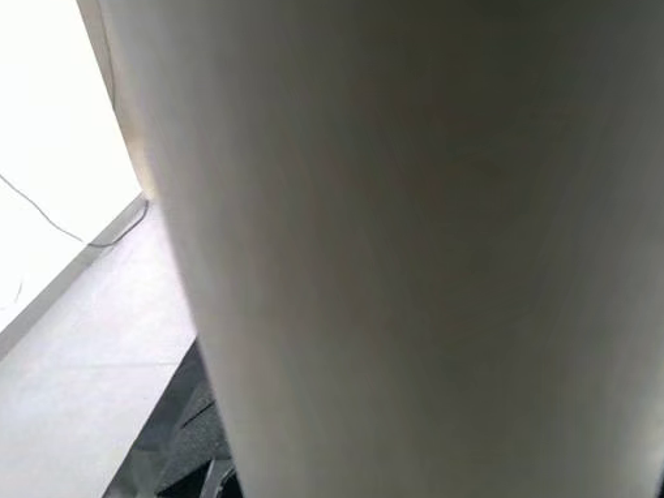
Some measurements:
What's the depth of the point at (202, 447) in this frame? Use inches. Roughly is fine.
3 in.
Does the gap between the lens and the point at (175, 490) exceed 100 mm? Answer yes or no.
No.
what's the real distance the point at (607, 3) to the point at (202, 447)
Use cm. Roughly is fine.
7 cm.
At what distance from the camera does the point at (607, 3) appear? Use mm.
34 mm.
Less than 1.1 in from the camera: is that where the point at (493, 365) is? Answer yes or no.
No.
